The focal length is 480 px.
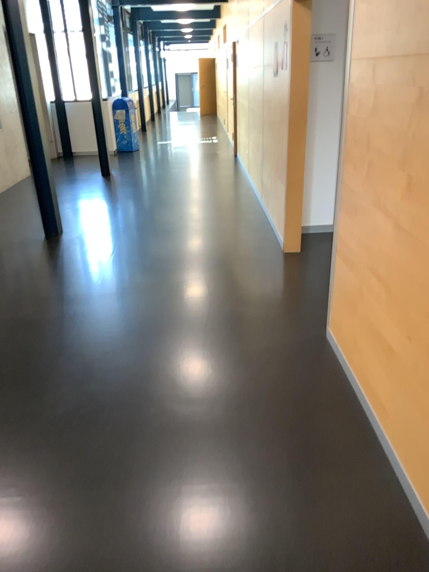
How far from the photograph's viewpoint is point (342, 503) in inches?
71.7

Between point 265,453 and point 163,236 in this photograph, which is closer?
point 265,453

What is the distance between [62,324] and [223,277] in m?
1.32

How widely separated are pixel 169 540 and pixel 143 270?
2.58 metres

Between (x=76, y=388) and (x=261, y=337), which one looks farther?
(x=261, y=337)

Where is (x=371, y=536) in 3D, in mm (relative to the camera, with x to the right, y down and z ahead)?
(557, 909, 1688)

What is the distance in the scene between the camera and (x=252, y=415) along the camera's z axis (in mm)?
2295

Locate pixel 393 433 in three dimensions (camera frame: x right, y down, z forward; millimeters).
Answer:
(730, 625, 1936)

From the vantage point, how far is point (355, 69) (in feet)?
7.10

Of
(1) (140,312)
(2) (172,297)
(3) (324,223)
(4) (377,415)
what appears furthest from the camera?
(3) (324,223)

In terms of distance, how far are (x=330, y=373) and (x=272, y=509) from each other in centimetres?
95

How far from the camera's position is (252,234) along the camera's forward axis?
15.8 ft

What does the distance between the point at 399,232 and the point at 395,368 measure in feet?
1.76

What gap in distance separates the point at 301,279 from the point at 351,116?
1.73 m

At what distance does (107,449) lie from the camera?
6.96 feet

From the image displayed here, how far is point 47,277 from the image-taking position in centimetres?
394

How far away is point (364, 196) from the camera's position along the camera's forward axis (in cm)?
218

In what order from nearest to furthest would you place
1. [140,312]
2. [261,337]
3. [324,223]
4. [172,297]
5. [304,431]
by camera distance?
[304,431], [261,337], [140,312], [172,297], [324,223]

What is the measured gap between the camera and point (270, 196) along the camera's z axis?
4.93 m

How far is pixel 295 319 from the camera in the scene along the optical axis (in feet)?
10.5

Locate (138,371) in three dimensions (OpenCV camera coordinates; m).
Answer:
(-0.42, 0.51, 2.68)

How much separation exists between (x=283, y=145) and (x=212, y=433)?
262 cm

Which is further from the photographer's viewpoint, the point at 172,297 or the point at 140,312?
the point at 172,297
